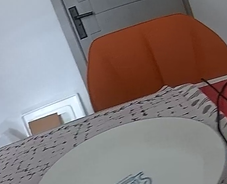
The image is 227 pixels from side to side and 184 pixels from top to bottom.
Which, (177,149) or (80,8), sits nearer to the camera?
(177,149)

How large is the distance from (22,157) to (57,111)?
4.383 feet

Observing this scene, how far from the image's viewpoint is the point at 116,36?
80.5 cm

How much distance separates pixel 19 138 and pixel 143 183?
5.666ft

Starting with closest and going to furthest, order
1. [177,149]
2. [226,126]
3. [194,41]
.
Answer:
[177,149], [226,126], [194,41]

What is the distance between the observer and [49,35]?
166.2cm

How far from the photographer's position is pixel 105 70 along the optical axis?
2.438ft

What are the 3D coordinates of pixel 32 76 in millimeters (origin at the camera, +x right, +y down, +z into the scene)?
(-572, -127, 1725)

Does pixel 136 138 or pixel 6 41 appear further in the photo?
pixel 6 41

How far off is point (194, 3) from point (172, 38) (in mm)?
934

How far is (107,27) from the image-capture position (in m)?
1.658

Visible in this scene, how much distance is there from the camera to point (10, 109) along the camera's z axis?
5.823 ft

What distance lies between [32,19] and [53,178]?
156.5cm

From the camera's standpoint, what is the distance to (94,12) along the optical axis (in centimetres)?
163.1

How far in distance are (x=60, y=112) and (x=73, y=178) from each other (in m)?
1.519

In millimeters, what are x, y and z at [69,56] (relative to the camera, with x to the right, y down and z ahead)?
(-298, -251, 1704)

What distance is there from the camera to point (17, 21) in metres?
1.628

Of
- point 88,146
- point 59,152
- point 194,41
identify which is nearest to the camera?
point 88,146

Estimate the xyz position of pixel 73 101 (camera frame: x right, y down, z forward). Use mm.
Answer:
(-282, 67, 1754)

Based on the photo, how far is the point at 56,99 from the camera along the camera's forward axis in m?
1.773

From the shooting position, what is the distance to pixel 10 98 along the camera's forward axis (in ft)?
5.763

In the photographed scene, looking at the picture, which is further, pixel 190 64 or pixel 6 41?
pixel 6 41

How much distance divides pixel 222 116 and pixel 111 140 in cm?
15.6
